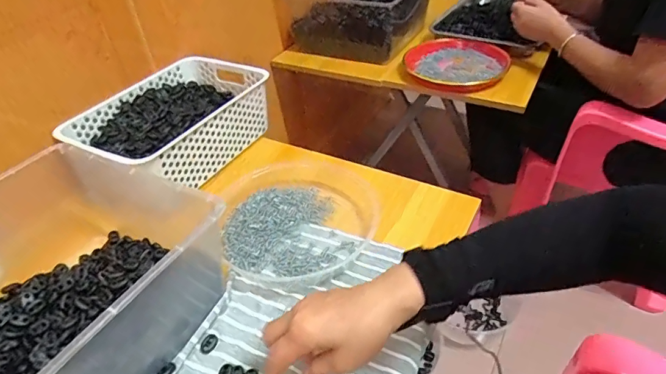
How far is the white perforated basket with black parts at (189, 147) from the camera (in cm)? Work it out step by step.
Endpoints: (53, 136), (269, 73)
True size ≈ 38.5 cm
Size in the image = sqrt((269 - 53)^2 + (136 - 73)^2) = 225 px
Focal length ≈ 440 px
Depth = focal length * true size / size in the image = 440 * 38.5 / 225 = 75.3 cm
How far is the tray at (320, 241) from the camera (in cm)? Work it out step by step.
Endpoints: (223, 224), (377, 224)
True size ≈ 21.9 cm
Size in the image = 377 - 223 = 154 px
Depth = focal length * true size / size in the image = 440 * 21.9 / 154 = 62.6 cm
